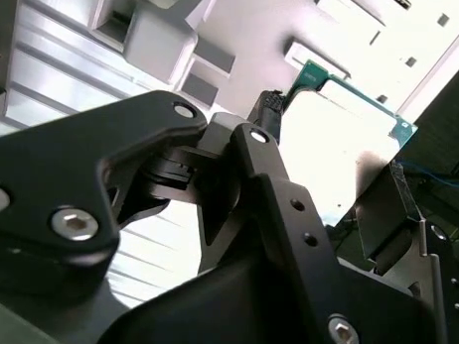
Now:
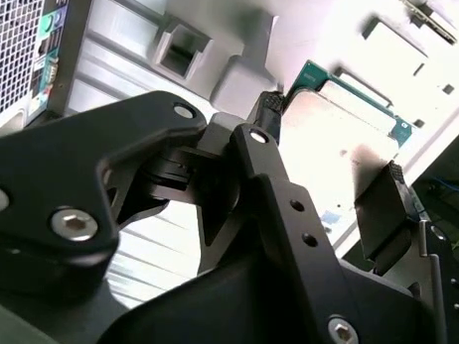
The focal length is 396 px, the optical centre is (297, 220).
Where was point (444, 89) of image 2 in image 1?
[407, 62]
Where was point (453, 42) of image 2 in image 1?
[407, 6]
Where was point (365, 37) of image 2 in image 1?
[316, 2]
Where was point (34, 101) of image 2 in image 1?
out of view
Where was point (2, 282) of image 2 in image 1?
on the gripper
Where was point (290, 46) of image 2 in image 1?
[238, 13]
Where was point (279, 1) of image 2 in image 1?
out of view
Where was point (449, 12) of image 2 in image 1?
out of view
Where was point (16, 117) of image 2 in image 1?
out of view
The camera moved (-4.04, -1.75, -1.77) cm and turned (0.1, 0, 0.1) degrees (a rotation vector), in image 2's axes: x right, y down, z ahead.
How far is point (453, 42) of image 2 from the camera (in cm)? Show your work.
Match in image 1: (407, 6)
Lens distortion: small
With the camera's turn undone = (407, 6) rotated by (-0.1, 0, -0.1) degrees = (407, 7)
Disparity in x = 407 − 453 = -46 px
Pixels from centre = 407 − 297 = 110 px
Depth = (focal length × move right − pixels from centre × move ahead) / disparity = (396 × (-4.04) − 110 × (-1.77)) / (-46) = (-1599.84 − (-194.7)) / (-46) = -1405.14 / (-46) = 30.5 cm
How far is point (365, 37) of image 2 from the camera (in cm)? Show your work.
Match in image 1: (316, 2)
Lens distortion: small
With the camera's turn undone = (316, 2) rotated by (-0.1, 0, -0.1) degrees = (316, 3)
Disparity in x = 316 − 365 = -49 px
Pixels from centre = 316 − 297 = 19 px
Depth = (focal length × move right − pixels from centre × move ahead) / disparity = (396 × (-4.04) − 19 × (-1.77)) / (-49) = (-1599.84 − (-33.63)) / (-49) = -1566.21 / (-49) = 32.0 cm
